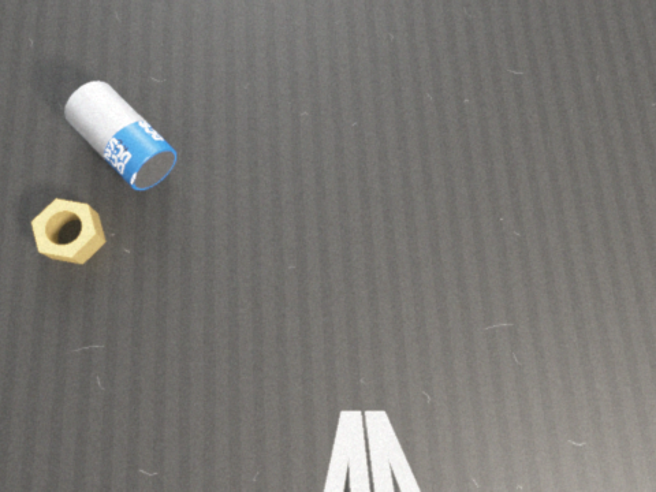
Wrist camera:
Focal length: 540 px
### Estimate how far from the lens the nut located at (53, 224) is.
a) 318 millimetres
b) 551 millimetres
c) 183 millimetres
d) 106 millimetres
a

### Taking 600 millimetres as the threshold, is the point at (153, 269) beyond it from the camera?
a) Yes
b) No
b

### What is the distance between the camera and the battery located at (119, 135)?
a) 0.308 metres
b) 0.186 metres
a

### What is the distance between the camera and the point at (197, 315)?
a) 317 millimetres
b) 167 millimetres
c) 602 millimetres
a

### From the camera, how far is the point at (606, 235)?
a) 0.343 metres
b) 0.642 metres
a

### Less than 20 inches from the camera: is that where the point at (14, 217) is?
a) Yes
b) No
a

